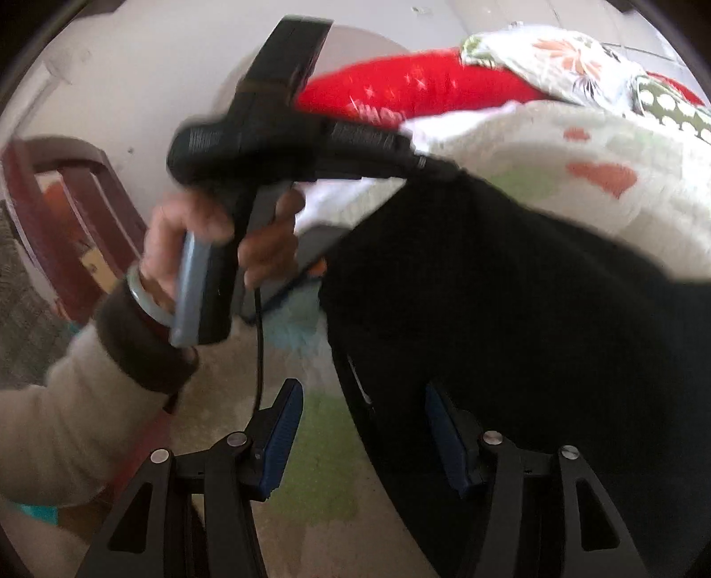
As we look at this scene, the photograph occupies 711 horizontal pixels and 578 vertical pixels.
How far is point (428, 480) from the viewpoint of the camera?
92mm

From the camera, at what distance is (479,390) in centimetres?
10.9

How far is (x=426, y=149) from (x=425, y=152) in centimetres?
1.6

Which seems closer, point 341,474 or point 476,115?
point 341,474

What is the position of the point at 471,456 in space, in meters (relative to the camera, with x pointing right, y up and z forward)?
(0.034, -0.047, 0.063)

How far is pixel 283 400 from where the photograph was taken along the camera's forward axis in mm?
92

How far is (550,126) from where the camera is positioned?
0.282m

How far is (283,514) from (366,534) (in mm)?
48

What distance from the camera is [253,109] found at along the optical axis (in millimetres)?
93

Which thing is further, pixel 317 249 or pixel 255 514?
pixel 317 249

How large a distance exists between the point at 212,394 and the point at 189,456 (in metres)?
0.160

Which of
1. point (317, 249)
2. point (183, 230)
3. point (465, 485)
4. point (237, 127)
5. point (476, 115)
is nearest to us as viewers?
point (465, 485)

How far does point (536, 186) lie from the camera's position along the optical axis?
207mm

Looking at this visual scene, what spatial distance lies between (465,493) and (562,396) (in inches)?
2.67

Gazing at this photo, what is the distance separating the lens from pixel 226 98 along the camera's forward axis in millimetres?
1052

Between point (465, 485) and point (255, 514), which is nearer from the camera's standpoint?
point (465, 485)

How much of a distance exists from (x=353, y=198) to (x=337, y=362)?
0.887 feet

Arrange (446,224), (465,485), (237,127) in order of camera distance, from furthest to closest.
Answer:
1. (446,224)
2. (237,127)
3. (465,485)

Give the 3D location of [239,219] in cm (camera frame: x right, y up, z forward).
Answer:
(-6.0, 3.7, 13.2)

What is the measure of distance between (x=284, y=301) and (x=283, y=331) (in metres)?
0.041

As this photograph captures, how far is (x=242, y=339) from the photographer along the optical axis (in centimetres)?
23.8

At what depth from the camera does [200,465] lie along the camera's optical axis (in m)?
0.059

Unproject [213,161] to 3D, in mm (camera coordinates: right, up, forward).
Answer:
(-59, 55, 96)
